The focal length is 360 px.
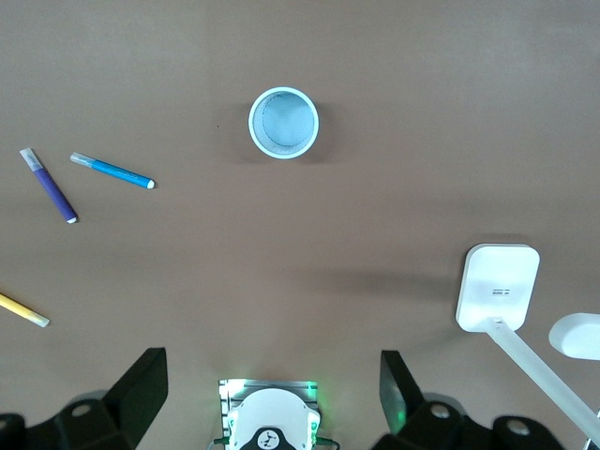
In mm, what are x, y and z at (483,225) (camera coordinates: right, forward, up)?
(305, 608, 2)

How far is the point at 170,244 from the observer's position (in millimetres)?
629

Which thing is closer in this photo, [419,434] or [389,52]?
[419,434]

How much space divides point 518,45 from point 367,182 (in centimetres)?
29.0

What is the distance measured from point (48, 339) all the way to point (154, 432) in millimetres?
292

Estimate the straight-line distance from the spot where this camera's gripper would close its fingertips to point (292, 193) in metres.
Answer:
0.45

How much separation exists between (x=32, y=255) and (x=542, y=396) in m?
1.01

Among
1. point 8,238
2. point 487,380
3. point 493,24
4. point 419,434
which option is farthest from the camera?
point 487,380

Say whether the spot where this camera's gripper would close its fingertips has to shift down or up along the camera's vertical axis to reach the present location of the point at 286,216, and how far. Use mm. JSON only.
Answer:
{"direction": "up", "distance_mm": 77}

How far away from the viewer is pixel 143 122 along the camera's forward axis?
1.847ft

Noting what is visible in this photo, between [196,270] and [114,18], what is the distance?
1.335ft

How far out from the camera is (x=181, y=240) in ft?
2.05

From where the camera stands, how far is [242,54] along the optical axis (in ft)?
1.74

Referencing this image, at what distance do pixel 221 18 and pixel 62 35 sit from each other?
236mm

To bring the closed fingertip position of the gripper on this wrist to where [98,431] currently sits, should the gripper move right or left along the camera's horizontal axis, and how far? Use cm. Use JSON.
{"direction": "left", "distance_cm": 4.4}

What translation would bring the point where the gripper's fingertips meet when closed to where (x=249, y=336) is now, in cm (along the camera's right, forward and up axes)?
(-8.8, 52.3, -14.8)

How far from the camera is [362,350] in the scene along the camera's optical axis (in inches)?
27.25

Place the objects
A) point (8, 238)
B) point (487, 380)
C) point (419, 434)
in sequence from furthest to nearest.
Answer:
point (487, 380), point (8, 238), point (419, 434)

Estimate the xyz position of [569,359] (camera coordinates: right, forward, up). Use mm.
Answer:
(514, 692, -256)

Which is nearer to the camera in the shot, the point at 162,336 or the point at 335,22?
the point at 335,22

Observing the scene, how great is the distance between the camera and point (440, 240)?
0.62m

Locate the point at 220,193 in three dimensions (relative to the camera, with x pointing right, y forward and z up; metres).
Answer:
(-0.134, 0.598, 0.054)

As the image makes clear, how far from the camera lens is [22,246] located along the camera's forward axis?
0.64 metres

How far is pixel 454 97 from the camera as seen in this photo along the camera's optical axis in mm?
543

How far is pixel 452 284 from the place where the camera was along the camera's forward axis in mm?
644

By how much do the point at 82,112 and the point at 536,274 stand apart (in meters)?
0.80

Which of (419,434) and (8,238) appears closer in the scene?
(419,434)
